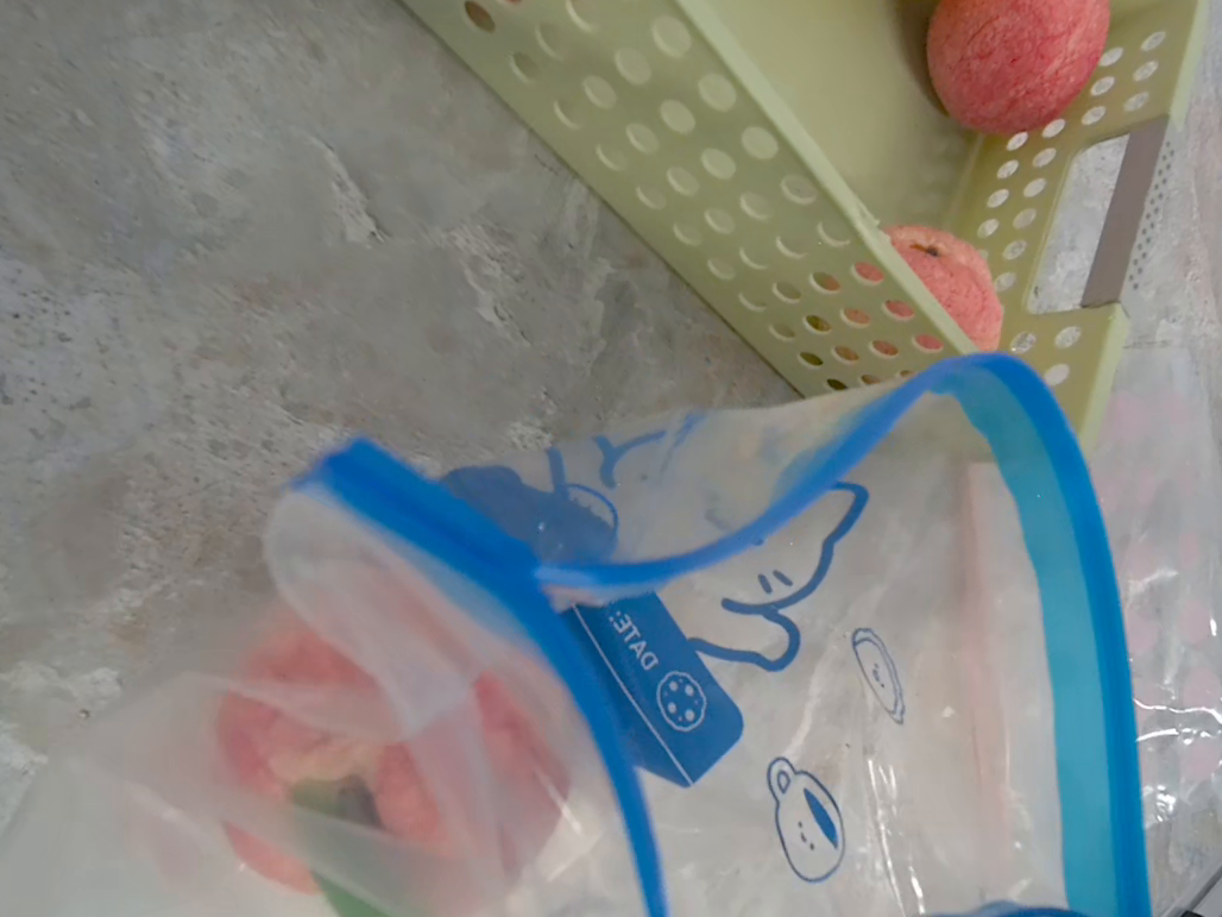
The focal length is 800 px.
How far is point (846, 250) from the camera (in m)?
0.207
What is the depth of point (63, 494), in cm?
16.5
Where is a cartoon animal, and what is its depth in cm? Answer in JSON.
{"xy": [808, 822], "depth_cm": 29.6}
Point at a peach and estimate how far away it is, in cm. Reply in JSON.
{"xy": [951, 267], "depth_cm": 25.7}
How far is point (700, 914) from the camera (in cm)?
26.7
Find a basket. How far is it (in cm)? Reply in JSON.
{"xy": [690, 49], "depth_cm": 17.4}
